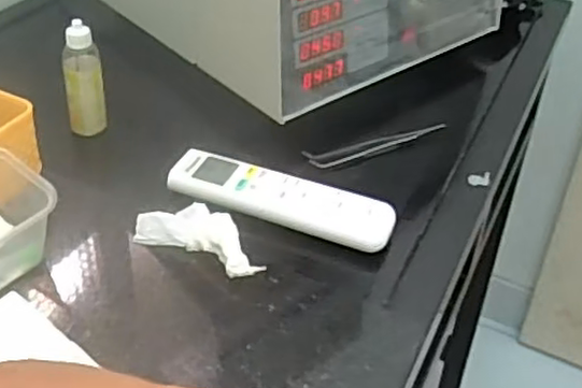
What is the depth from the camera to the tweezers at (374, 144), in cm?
64.0
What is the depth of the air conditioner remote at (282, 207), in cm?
55.3
